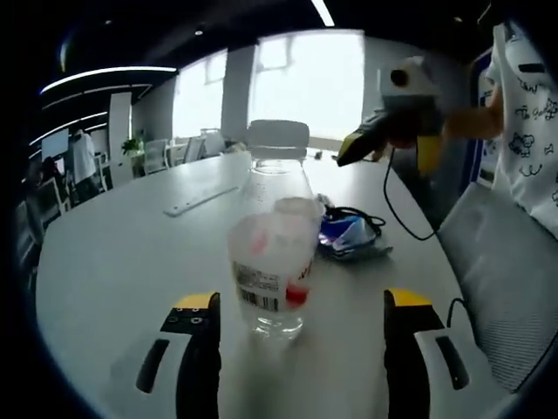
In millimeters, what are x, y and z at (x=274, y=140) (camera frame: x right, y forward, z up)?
(-10, 81, 34)

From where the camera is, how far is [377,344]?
0.140 metres

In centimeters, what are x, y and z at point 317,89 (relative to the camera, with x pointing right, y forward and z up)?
(29.3, 209.6, 172.2)

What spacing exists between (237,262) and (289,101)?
2.761 metres

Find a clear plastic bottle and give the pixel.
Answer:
(270, 262)

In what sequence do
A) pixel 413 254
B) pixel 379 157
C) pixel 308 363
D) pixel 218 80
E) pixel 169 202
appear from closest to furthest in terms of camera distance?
1. pixel 308 363
2. pixel 413 254
3. pixel 169 202
4. pixel 379 157
5. pixel 218 80

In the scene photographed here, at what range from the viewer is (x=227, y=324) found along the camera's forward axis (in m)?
0.156

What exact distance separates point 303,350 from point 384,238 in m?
0.264

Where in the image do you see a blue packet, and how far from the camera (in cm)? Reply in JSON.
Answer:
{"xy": [349, 234], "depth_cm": 26.6}

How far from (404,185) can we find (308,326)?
0.826 metres

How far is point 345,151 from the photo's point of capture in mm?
171

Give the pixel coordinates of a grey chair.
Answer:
(506, 262)

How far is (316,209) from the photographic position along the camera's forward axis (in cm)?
10.0

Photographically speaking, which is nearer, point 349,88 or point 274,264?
point 274,264

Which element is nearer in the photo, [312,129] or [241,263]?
[241,263]

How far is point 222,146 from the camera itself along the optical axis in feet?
7.294

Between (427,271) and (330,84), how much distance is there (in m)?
2.577

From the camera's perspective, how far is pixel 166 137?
3311 millimetres

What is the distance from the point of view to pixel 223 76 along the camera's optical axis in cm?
234.8

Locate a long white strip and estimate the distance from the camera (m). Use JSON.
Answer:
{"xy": [200, 201], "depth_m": 0.436}

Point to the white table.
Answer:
(113,262)

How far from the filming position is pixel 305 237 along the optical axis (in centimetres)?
9.6
